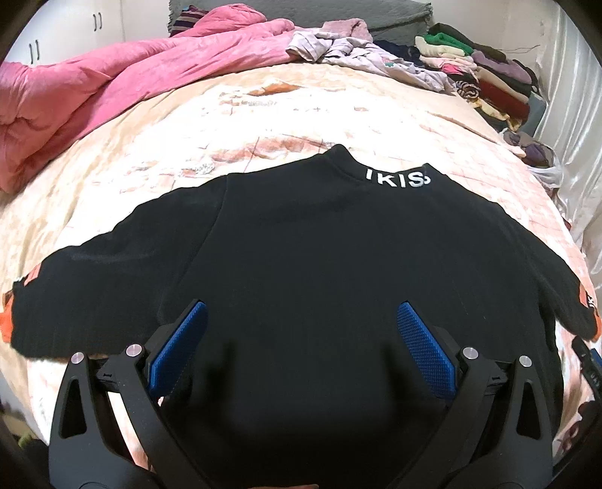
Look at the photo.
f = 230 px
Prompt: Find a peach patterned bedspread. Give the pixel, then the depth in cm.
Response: <263, 124>, 32.6 centimeters

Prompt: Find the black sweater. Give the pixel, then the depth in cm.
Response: <320, 256>, 18.0 centimeters

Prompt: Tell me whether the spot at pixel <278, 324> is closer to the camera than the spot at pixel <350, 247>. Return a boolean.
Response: true

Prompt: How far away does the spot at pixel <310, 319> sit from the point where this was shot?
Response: 15.1 centimeters

